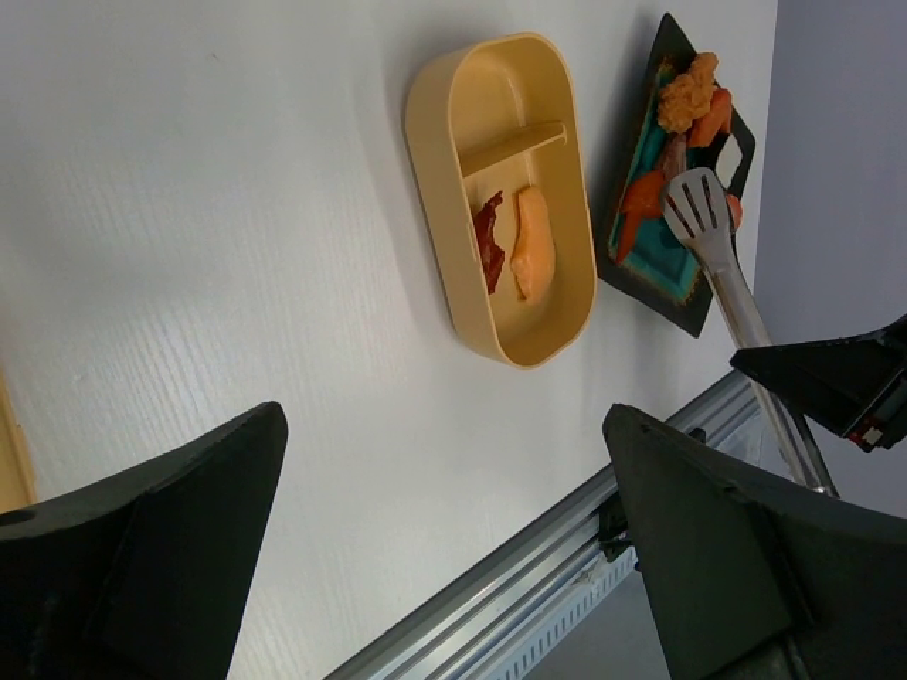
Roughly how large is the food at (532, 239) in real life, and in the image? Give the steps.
Actual span: about 7.8 cm
Opposite edges: (532, 187), (532, 303)
Span in pixels = 303 - 187 = 116 px
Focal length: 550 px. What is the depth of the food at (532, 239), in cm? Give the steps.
Distance = focal length * actual span / span in pixels = 550 * 7.8 / 116 = 37.0 cm
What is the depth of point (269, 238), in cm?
26.3
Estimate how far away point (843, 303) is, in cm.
68.1
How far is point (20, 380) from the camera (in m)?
0.209
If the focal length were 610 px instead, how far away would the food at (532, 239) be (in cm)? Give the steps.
Distance = focal length * actual span / span in pixels = 610 * 7.8 / 116 = 41.0 cm
